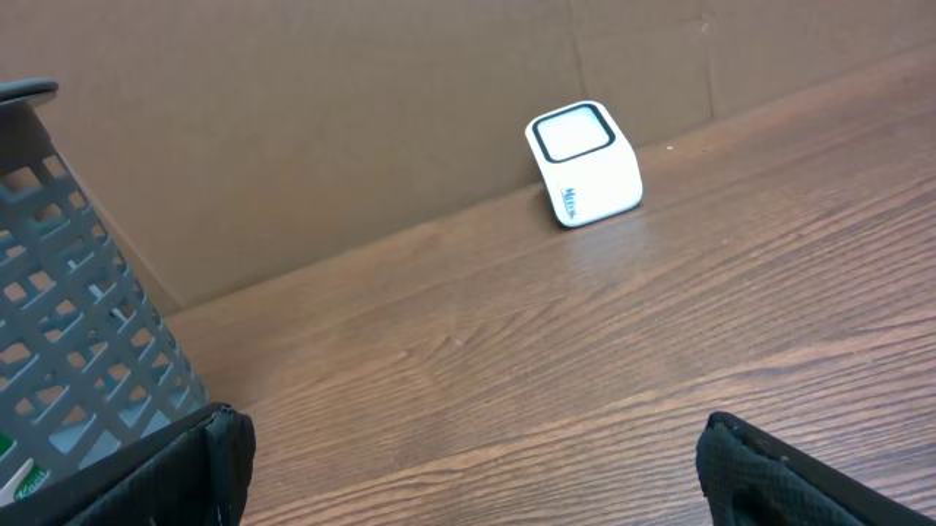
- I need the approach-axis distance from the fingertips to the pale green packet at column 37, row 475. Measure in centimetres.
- 8.4 cm
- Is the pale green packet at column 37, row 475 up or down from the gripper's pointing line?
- down
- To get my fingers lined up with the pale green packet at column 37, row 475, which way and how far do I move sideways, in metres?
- 0.203 m to the left
